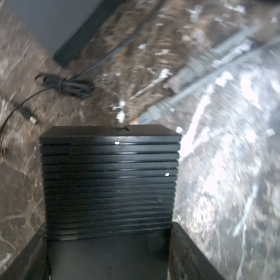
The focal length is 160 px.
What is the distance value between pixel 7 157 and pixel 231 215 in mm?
245

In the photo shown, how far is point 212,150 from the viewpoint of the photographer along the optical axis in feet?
0.54

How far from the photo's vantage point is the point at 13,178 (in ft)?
0.56

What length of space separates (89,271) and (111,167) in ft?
0.18

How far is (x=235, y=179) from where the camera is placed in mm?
166

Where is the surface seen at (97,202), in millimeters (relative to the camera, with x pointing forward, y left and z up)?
(77, 21, -28)

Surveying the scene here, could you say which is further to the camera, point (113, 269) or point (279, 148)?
point (279, 148)

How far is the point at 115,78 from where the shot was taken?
0.16 m

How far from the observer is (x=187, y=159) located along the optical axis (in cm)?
16.6

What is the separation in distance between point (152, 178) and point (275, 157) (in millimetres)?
136

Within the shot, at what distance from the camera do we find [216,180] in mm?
166

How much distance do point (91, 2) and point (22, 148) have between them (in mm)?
158

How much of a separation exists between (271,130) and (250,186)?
0.05 m

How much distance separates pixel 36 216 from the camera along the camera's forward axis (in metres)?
0.17

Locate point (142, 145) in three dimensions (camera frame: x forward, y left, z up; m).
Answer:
(0.077, 0.000, -0.002)

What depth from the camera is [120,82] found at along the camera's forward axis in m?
0.16

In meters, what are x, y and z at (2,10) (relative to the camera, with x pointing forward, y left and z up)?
(0.165, 0.163, 0.145)

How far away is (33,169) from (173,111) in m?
0.16

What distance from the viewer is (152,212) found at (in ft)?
0.29

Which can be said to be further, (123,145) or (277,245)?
(277,245)
